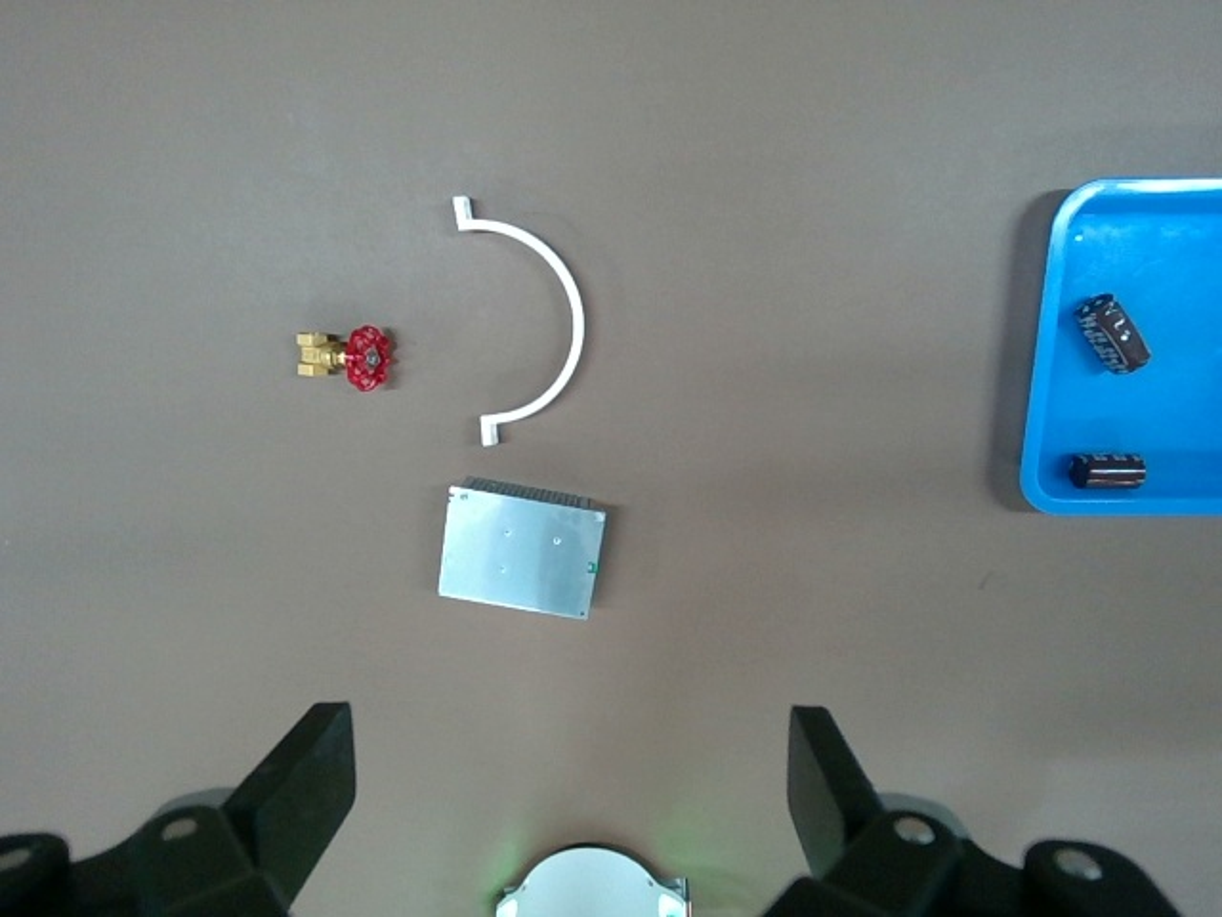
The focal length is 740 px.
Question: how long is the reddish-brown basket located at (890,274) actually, not in the image
Reply in plain English.
Answer: No reddish-brown basket in view, so I can't say.

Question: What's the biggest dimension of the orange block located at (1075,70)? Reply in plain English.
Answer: I can't answer that: there isn't an orange block in the photo.

Question: Point to any capacitors.
Answer: (1110,333)

